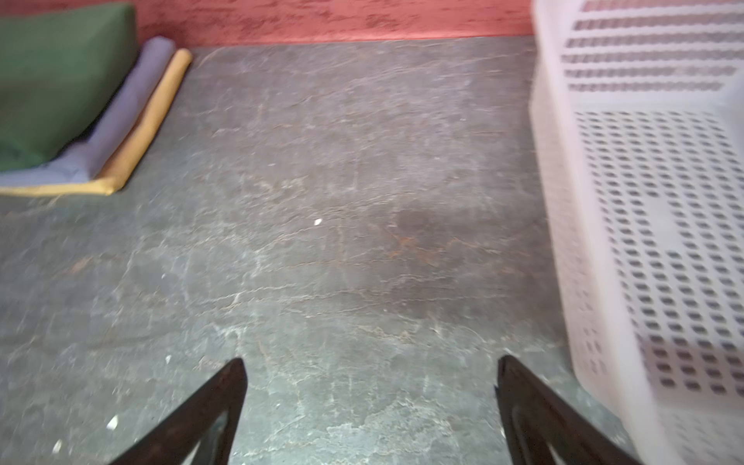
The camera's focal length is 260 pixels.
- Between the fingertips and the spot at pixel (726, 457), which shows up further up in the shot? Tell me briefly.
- The fingertips are further up in the shot.
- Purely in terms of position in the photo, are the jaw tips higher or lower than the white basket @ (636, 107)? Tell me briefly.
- The jaw tips are lower in the photo.
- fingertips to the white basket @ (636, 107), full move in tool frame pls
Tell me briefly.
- The move is 30 centimetres right, 7 centimetres up and 25 centimetres forward.
